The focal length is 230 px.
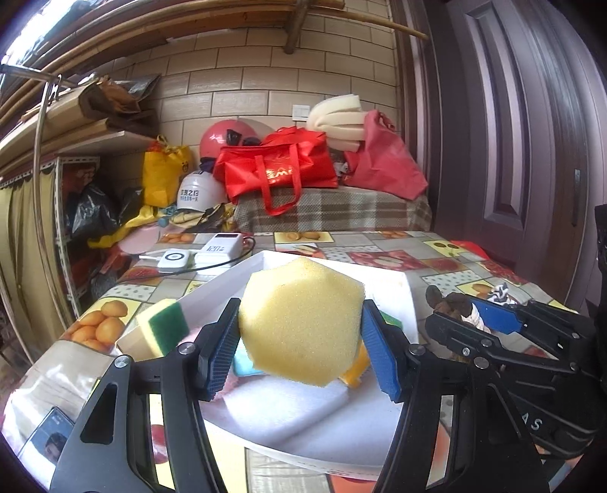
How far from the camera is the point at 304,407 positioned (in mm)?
141

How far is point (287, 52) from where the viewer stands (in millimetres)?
860

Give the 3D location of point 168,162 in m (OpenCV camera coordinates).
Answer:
(-0.499, -0.324, 0.744)

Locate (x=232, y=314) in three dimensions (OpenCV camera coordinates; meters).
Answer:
(-0.031, 0.030, 0.099)

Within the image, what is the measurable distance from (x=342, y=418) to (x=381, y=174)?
30.31 inches

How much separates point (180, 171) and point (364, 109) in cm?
92.1

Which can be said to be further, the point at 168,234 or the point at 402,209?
the point at 402,209

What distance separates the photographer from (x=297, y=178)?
0.701 m

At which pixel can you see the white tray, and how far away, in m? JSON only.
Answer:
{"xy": [334, 402], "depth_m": 0.147}

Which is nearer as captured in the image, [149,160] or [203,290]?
[203,290]

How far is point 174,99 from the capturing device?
0.857 metres

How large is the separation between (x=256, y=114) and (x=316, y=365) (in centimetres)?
111.6

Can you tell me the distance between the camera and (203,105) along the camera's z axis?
89.9cm

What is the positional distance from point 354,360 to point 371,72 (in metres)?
1.357

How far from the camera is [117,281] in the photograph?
32.2 centimetres

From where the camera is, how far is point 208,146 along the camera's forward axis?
78.2cm

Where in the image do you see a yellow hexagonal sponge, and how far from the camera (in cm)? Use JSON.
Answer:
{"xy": [299, 322], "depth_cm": 10.0}

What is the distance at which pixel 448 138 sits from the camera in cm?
73.0

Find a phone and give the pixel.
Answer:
(45,436)

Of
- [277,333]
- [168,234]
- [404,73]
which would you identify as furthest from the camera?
[404,73]
